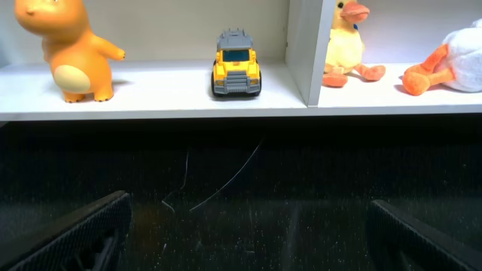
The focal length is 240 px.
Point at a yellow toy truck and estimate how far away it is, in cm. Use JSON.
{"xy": [236, 72], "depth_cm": 28.6}
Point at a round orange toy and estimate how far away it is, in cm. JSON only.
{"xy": [77, 52], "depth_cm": 28.2}
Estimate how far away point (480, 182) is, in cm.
30.6
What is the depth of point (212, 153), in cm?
37.5
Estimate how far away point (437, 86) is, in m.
0.32
